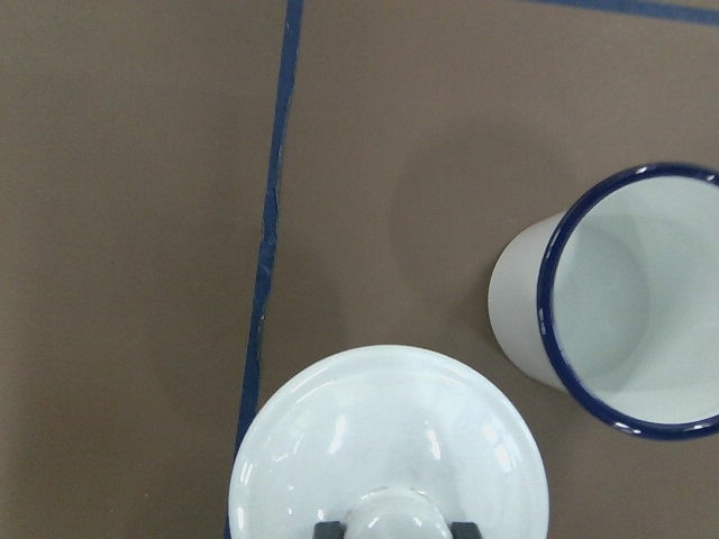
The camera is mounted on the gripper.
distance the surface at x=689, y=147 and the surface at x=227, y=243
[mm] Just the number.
281
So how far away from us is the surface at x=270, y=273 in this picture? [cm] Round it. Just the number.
30
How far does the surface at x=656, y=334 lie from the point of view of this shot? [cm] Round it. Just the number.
29
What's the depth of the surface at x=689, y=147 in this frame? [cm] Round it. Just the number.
31
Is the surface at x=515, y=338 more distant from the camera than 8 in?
yes
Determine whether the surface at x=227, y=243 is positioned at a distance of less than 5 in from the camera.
no
